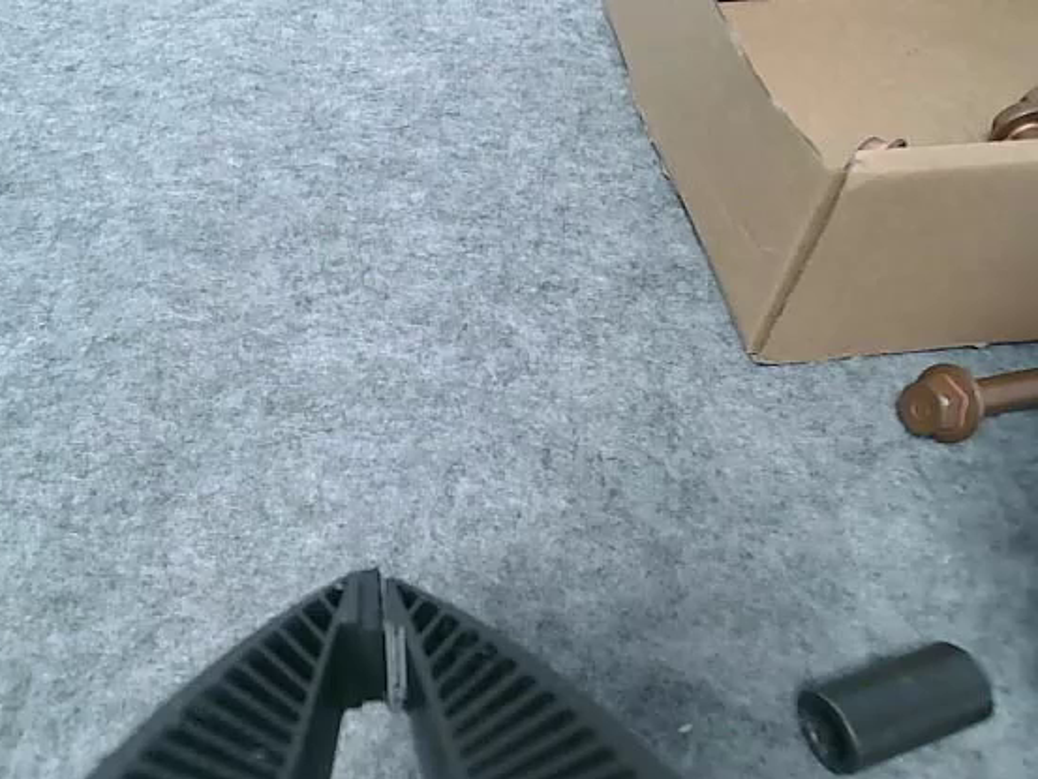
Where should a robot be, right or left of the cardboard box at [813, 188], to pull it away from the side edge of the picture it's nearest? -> left
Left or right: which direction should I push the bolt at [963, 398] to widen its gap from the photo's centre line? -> right
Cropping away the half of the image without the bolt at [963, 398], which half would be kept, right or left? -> right
